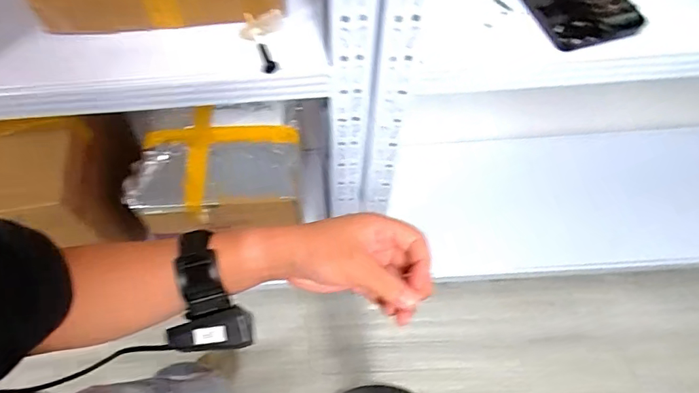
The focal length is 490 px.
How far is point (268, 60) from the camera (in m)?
0.60
